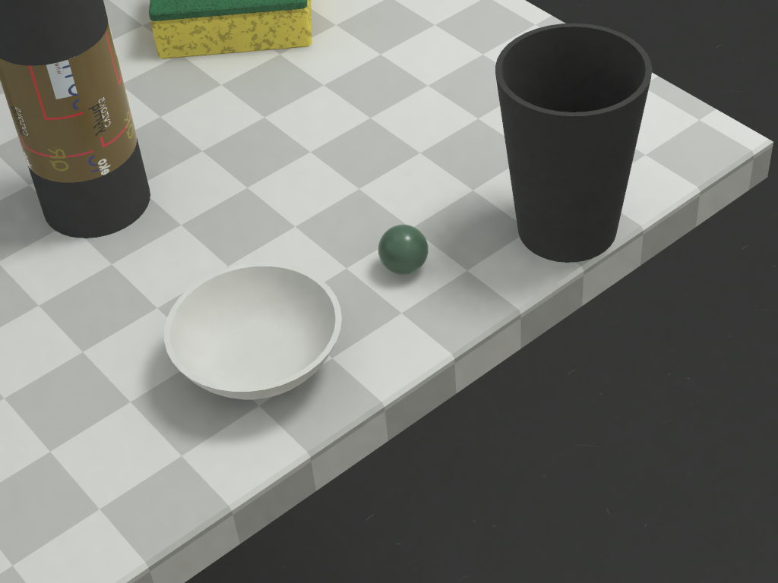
Distance of the bowl from the lens? Tell me briefly.
69.5 cm or so.

How far does the ball seen at (403,249) lie from the point of view of this shot? Tell me briefly.
Its depth is about 70.3 cm.

Please tell me how long the cup is. Tell me briefly.
I make the cup about 11.9 cm.

How wide is the ball seen at (403,249), so I know how far to open the claw? Tell me briefly.
Close to 2.5 cm.

